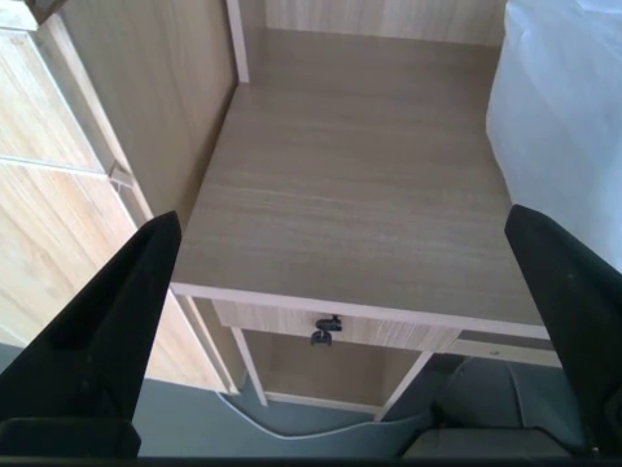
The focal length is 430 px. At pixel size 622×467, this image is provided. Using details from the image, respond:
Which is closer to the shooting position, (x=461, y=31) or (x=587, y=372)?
(x=587, y=372)

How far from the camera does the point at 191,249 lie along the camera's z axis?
44.1 cm

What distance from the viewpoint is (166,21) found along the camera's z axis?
15.46 inches

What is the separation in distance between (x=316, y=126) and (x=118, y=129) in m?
0.270

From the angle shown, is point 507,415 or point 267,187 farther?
point 507,415

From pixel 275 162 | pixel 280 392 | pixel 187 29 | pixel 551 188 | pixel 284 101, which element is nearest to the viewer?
pixel 551 188

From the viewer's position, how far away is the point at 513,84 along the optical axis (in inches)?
16.89

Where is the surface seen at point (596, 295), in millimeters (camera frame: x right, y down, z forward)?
(61, 13, 94)

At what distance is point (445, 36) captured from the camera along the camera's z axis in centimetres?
65.7

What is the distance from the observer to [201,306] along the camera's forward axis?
24.72 inches

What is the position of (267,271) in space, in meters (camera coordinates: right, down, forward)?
(-0.045, 0.039, 0.428)

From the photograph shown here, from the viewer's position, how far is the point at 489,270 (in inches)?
17.30

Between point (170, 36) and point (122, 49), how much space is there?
8.3 centimetres

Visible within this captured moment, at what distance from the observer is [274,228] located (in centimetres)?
45.8

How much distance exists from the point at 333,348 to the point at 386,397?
166 millimetres

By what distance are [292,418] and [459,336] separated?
62.6 cm

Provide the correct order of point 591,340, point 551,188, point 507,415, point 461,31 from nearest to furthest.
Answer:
point 591,340 → point 551,188 → point 461,31 → point 507,415

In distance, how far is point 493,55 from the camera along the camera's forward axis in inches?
25.65

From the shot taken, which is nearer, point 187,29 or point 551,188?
point 551,188

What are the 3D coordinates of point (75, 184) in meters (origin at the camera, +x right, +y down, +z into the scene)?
(-0.210, -0.043, 0.375)

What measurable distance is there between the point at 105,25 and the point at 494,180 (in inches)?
16.71

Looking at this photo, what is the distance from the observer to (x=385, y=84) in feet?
1.989

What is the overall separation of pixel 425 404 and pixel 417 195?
0.711 metres
